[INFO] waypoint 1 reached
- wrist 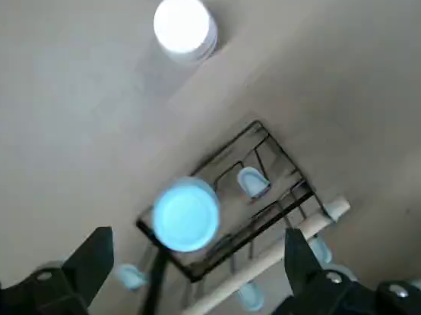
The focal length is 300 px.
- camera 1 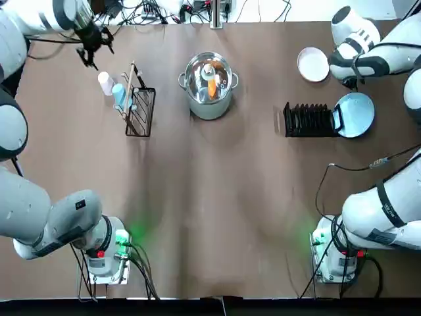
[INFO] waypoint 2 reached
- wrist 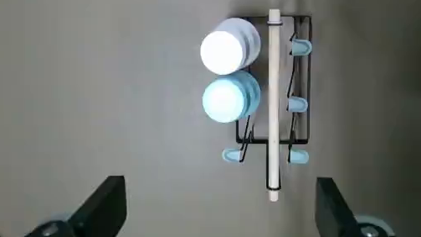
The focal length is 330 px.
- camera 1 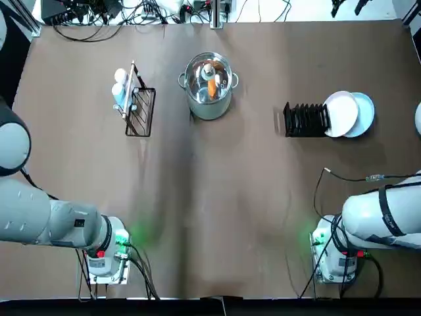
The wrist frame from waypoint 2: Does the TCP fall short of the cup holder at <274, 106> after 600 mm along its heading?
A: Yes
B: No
B: No
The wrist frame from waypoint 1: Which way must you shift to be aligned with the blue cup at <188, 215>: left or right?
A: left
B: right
A: left
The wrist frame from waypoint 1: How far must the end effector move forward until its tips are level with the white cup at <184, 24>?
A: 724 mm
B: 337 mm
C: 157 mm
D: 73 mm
C: 157 mm
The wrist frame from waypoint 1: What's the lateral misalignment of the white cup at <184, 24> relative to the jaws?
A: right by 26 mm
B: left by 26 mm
B: left by 26 mm
